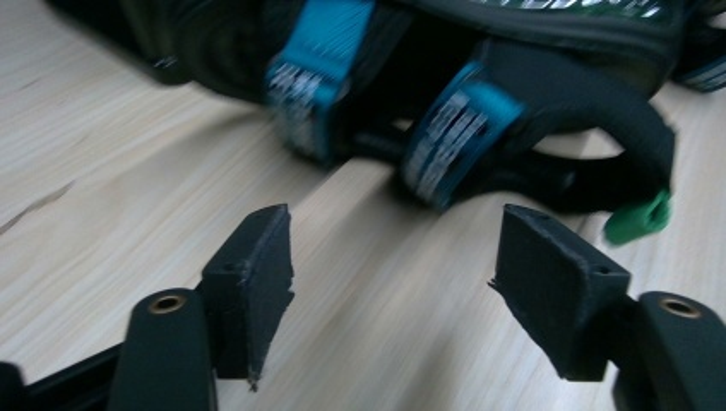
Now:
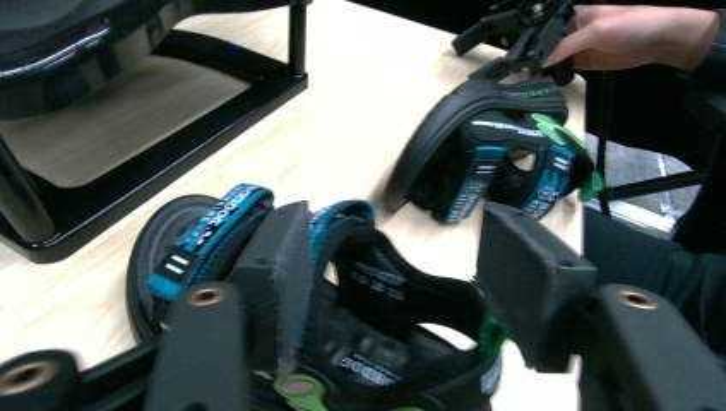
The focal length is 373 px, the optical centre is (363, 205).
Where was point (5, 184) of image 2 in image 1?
out of view
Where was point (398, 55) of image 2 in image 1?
out of view
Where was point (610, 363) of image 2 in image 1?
on the gripper
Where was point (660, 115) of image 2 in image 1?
out of view
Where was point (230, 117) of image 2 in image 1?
out of view
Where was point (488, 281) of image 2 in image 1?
on the gripper
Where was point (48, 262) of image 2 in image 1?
[168, 89]
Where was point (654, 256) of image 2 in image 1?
out of view
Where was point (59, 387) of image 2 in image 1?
on the gripper
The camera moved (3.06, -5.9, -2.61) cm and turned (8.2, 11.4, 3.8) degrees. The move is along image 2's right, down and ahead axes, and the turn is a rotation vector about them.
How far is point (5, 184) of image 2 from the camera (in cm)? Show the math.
Same point in image 1: out of view, so can't triangulate
Estimated depth ≈ 17.4 cm
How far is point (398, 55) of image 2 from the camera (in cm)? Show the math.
Same point in image 1: out of view, so can't triangulate
Estimated depth ≈ 45.9 cm
